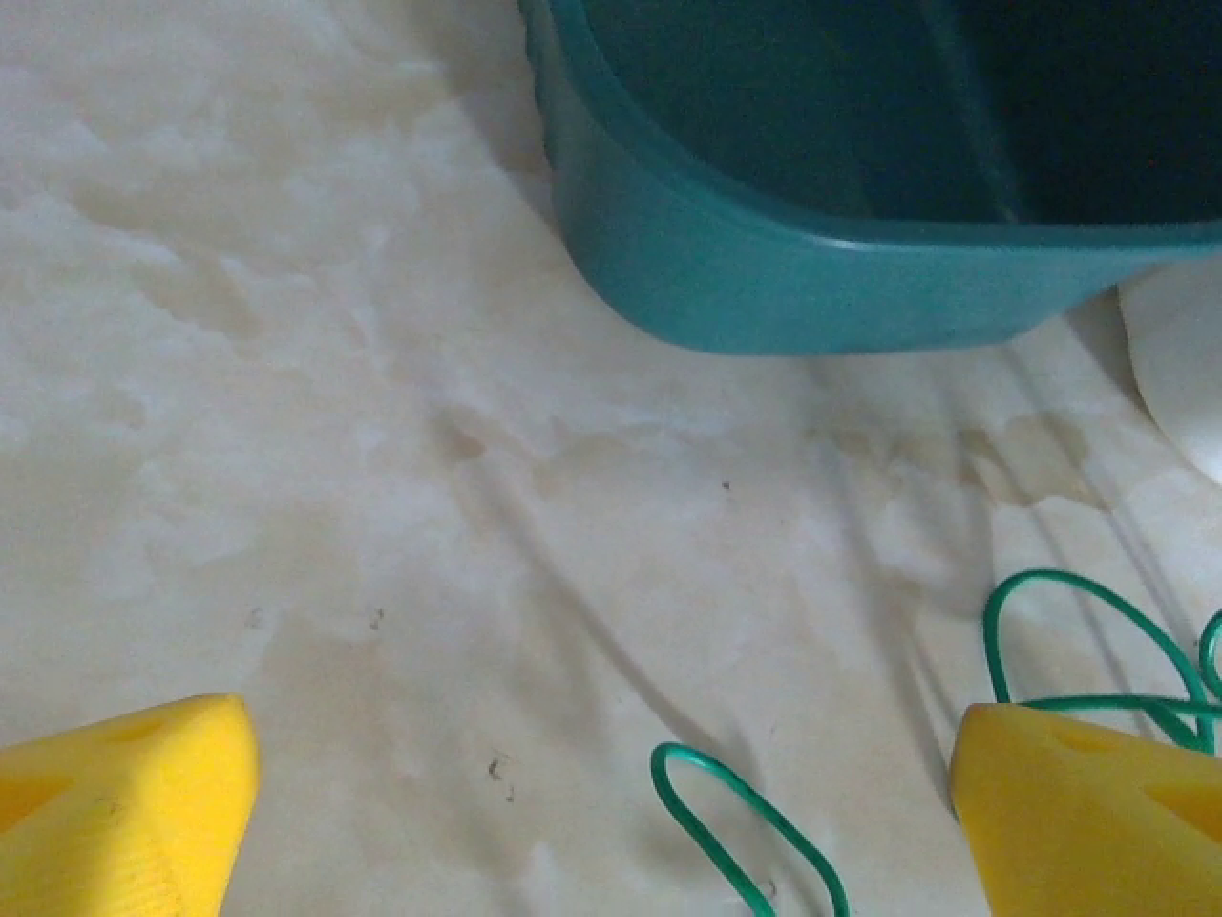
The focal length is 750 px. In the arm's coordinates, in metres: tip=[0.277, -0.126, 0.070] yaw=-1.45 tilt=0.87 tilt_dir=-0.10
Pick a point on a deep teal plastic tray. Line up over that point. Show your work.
Deep teal plastic tray: pixel (795, 176)
Where the gripper would land: (529, 749)
Gap right in the image ≈ 0.067 m
Gap up in the image ≈ 0.149 m
Image right, in the arm's axes = (cos(yaw), sin(yaw)) = (cos(-1.45), sin(-1.45)) = (0.121, -0.993)
Image up, in the arm's axes = (-sin(yaw), cos(yaw)) = (0.993, 0.121)
Move = gap right * image right + gap up * image up = 0.067 * (0.121, -0.993) + 0.149 * (0.993, 0.121) = (0.156, -0.049) m
Target = tip + move = (0.277, -0.126) + (0.156, -0.049) = (0.433, -0.175) m
Length of the move = sqrt(0.156^2 + (-0.049)^2) = 0.164 m
Already lined up (within 0.02 m)? 0.164 >= 0.02, so no
